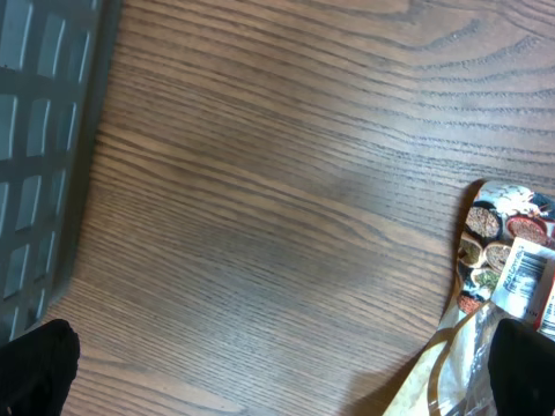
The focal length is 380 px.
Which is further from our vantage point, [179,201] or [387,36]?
[179,201]

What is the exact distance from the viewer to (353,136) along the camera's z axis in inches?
8.91

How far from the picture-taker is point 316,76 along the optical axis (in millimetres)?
223

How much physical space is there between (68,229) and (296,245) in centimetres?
14.9

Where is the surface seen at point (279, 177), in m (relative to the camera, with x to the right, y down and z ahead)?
(0.001, -0.019, 0.236)

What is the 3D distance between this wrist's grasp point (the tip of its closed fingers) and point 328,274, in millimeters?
152

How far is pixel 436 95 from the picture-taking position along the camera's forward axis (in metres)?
0.217

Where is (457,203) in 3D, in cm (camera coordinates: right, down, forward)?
(10.9, -0.2, 22.6)

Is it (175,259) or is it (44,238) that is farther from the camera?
(175,259)

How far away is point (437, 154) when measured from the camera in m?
0.222

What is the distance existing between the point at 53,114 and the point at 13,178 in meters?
0.039

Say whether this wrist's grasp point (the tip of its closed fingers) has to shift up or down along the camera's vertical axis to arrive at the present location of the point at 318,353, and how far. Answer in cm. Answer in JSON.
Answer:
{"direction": "down", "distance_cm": 6.4}

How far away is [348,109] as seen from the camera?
0.224 meters

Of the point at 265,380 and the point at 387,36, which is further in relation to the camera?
the point at 265,380

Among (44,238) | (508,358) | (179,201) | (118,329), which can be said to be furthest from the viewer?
(118,329)

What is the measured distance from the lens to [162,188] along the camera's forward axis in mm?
246

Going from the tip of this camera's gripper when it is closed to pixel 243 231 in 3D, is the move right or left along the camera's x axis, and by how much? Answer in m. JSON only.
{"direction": "left", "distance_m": 0.021}

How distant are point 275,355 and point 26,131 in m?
0.198

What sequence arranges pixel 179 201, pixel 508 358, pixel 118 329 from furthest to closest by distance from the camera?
1. pixel 118 329
2. pixel 179 201
3. pixel 508 358

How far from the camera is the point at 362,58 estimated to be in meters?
0.218

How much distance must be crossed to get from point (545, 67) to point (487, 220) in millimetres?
91

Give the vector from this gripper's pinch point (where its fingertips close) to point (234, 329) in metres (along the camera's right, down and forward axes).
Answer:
(-0.029, 0.050, 0.163)

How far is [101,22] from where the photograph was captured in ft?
0.679

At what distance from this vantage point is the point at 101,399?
0.928 feet

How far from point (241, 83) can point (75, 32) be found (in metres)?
0.090

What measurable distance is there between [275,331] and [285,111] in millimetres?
145

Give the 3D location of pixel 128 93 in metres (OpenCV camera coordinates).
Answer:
(-0.094, -0.073, 0.237)
